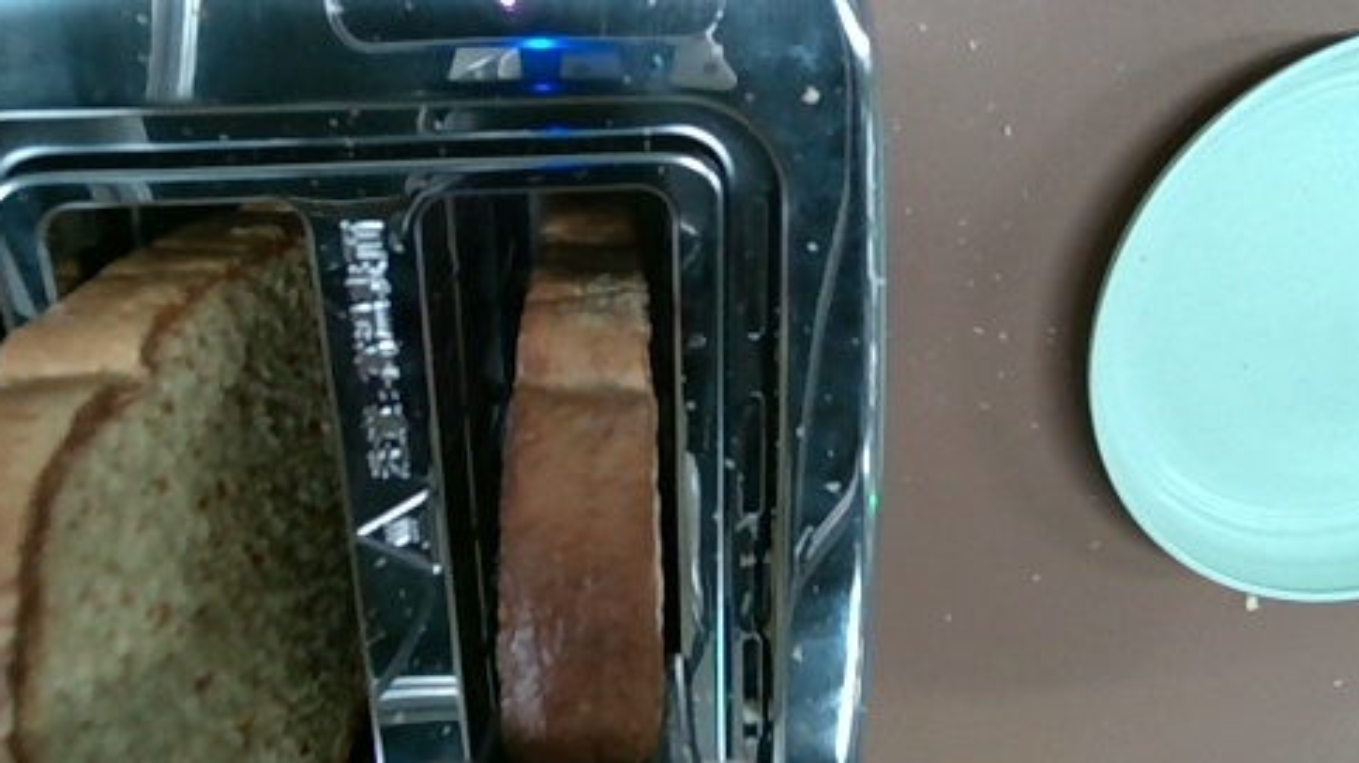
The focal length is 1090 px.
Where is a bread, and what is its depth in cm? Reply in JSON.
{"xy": [581, 575], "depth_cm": 12.9}
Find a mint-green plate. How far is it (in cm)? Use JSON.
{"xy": [1323, 350], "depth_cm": 37.1}
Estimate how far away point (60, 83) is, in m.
0.142
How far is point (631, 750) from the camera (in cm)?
12.9
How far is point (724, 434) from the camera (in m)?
0.169
